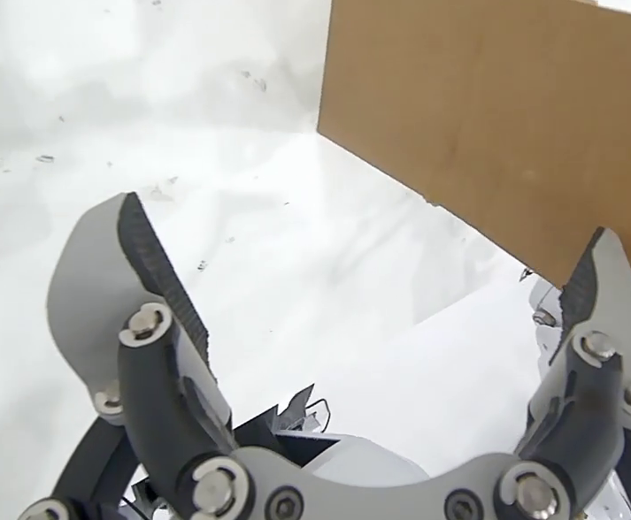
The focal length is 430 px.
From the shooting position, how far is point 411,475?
484 mm

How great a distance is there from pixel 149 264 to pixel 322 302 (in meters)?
0.202

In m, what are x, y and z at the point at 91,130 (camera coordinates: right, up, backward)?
(-0.078, 0.045, -0.152)

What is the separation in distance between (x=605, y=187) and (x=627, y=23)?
4.3cm

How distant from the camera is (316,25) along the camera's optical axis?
6.94 inches

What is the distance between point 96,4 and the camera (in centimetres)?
13.0

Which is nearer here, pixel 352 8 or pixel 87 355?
pixel 87 355

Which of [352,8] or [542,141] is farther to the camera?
[352,8]

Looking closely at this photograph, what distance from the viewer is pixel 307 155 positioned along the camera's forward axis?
21.5 cm

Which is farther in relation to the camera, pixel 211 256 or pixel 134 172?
pixel 211 256

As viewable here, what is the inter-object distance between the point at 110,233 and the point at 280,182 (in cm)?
12.3

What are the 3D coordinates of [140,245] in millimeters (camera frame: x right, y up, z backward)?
(-41, 4, -105)

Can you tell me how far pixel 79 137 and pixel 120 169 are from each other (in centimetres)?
1.9

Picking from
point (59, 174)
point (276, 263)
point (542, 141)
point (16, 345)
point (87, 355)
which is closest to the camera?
point (87, 355)

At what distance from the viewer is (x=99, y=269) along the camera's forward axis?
9.6cm

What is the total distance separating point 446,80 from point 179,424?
131mm

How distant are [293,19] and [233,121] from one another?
0.050 metres

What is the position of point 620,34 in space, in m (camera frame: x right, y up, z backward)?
(0.078, 0.058, -0.093)

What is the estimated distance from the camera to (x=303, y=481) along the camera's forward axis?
0.213 ft

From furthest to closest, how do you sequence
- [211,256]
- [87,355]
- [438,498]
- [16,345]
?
[211,256] > [16,345] > [87,355] > [438,498]

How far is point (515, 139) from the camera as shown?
0.410ft

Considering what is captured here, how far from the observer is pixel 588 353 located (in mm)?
78

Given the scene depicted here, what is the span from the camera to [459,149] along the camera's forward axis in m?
0.145
